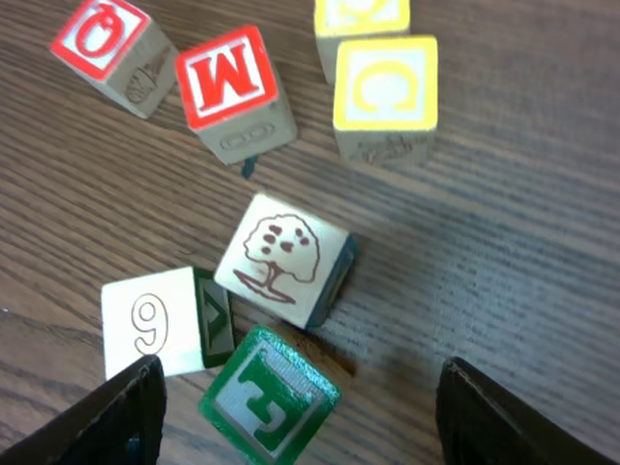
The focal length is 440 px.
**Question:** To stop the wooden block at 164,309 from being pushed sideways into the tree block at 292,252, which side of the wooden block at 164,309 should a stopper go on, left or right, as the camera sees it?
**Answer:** right

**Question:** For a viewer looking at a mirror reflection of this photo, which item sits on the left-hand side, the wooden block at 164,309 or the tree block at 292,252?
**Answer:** the tree block

